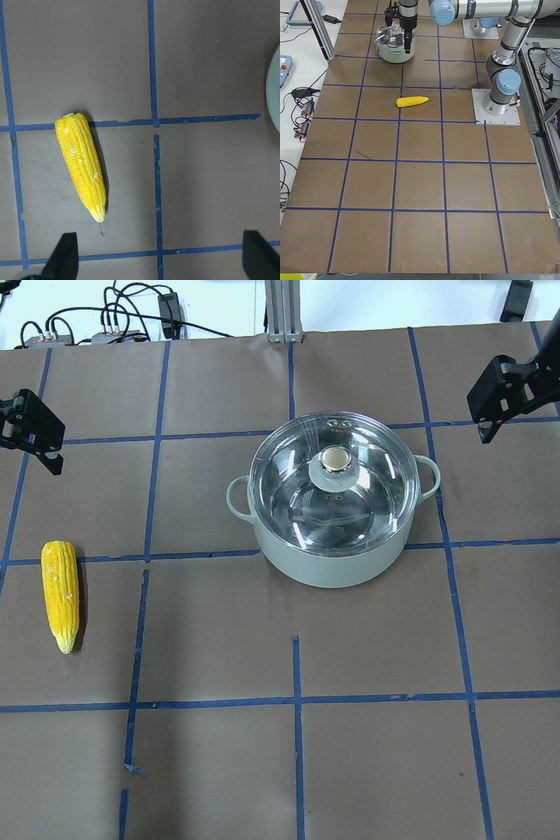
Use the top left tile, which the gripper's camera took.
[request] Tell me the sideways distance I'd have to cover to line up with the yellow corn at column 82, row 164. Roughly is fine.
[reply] Roughly 10 cm left.
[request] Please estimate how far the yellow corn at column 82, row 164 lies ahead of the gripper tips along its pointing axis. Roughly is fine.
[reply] About 26 cm, forward only.
